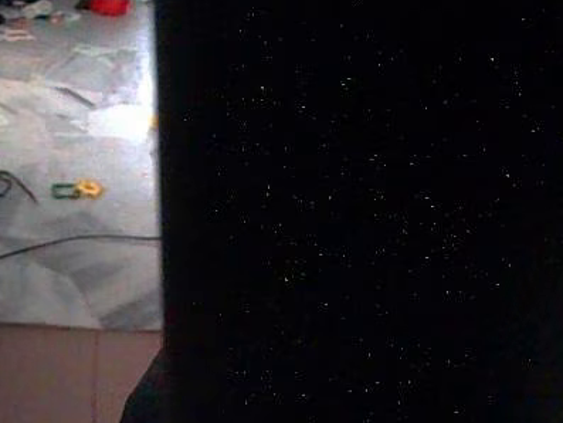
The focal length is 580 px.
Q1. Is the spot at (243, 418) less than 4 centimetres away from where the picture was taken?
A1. no

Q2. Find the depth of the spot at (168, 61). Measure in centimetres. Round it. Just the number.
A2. 6

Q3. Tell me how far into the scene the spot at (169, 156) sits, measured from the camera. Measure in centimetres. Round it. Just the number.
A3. 6

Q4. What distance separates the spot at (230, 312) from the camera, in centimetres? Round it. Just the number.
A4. 6

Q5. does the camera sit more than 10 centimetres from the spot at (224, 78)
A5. no

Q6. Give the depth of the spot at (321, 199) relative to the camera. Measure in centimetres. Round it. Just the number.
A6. 6

